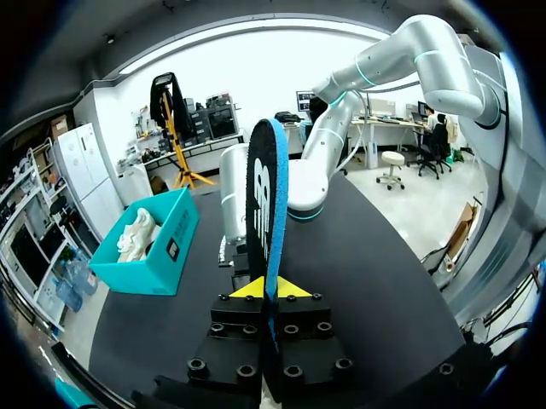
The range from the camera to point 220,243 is 54.7 centimeters.
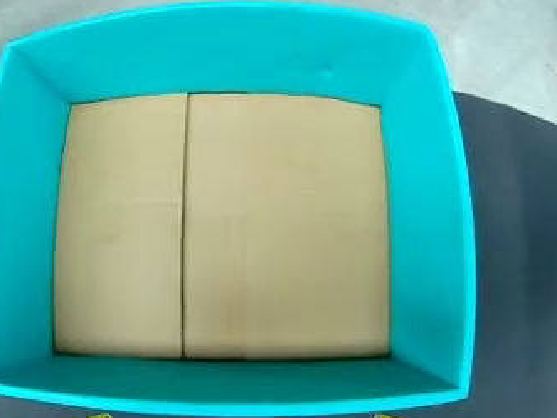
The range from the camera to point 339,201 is 36.2 centimeters.
